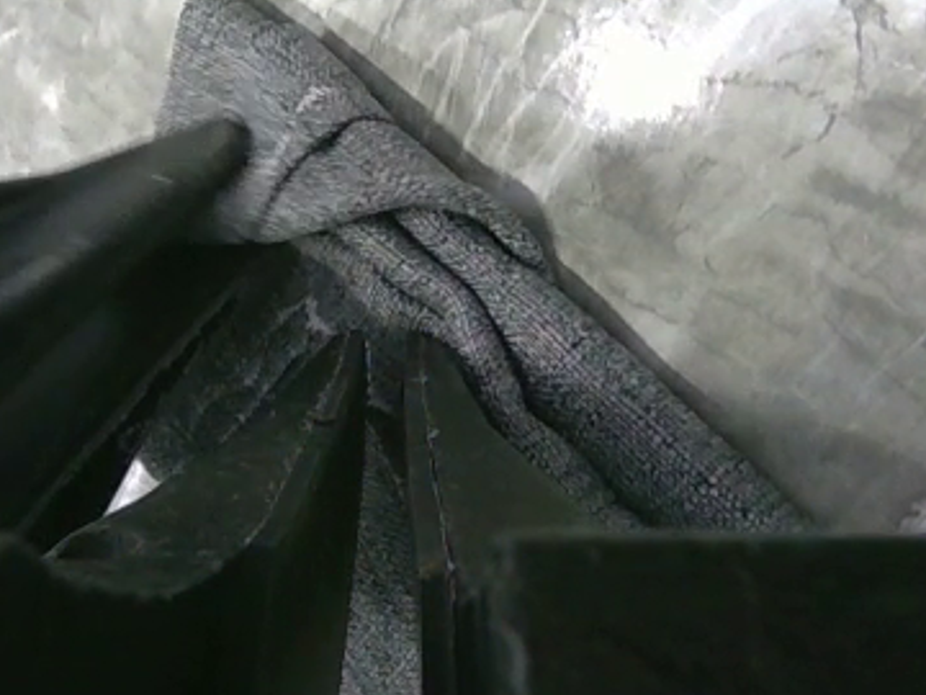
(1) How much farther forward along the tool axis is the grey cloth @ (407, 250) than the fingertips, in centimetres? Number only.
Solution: 1.0
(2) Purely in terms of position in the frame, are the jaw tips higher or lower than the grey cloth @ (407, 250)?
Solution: lower
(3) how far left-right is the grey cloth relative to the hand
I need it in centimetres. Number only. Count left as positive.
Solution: -0.4
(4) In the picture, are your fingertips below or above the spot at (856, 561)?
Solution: above
